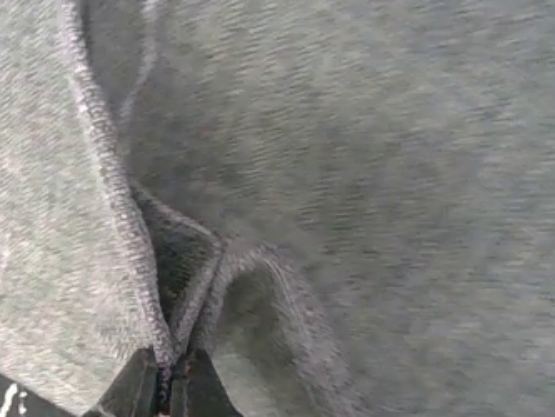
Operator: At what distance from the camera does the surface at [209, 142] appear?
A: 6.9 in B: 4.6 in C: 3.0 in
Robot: A
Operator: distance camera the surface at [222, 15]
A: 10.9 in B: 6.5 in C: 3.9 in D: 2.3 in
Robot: B
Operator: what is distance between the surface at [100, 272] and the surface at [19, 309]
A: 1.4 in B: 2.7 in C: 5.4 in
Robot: A
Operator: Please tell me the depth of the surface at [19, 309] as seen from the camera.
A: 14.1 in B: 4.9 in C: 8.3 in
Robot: C
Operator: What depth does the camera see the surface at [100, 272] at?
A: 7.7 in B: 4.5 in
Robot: A
